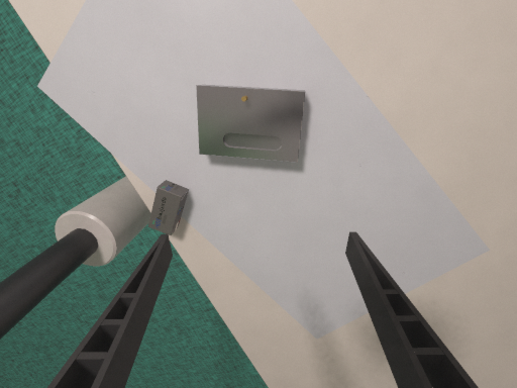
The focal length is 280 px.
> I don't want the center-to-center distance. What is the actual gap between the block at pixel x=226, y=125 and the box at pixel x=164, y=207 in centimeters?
5.8
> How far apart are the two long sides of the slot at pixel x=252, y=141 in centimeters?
1.6
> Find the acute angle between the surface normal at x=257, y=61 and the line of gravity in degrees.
0
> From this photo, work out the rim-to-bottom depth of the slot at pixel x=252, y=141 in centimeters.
0.6
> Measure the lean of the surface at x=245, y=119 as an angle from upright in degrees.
90
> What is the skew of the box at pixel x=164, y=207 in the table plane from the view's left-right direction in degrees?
69
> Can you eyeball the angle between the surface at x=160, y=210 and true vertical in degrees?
90
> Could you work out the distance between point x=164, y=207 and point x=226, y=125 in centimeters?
12.9
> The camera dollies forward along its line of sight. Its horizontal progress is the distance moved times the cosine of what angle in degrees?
65
